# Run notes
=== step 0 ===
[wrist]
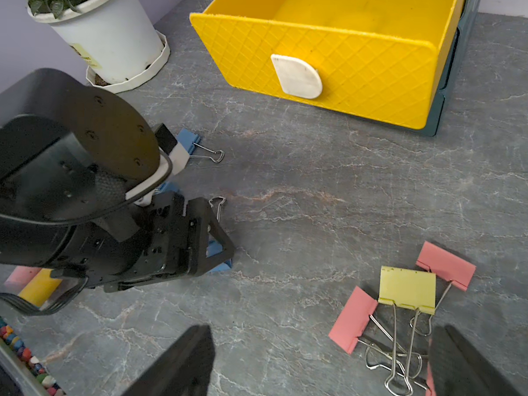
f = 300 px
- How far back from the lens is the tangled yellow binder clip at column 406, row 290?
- 264 mm.
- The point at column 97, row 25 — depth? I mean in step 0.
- 521 mm.
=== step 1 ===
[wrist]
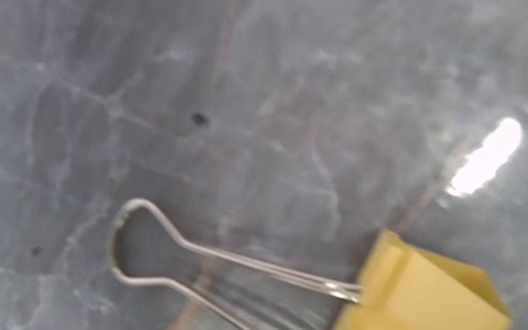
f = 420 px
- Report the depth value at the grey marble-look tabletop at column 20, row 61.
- 91 mm.
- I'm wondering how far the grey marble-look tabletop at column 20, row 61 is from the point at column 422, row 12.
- 78 mm.
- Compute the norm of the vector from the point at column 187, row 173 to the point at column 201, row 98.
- 15 mm.
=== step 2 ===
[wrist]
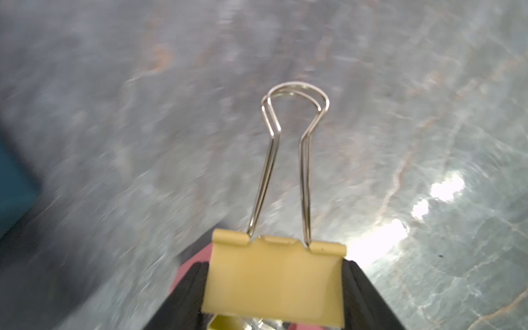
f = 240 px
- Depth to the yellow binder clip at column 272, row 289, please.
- 91 mm.
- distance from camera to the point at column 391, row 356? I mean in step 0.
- 262 mm.
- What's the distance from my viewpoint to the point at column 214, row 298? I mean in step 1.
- 98 mm.
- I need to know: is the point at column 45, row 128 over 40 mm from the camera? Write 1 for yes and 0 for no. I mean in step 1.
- 1
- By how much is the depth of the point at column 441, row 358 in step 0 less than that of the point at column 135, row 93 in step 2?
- 94 mm.
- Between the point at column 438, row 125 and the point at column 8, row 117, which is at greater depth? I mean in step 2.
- The point at column 8, row 117.
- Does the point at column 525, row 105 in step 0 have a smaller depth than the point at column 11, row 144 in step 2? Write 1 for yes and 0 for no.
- 0
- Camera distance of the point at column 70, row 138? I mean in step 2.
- 191 mm.
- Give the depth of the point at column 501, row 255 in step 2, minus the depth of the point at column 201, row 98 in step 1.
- 60 mm.
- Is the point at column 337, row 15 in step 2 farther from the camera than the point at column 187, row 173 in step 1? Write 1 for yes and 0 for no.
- 1
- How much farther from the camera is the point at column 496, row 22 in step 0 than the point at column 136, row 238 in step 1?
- 310 mm.
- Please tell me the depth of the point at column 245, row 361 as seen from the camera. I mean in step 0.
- 307 mm.
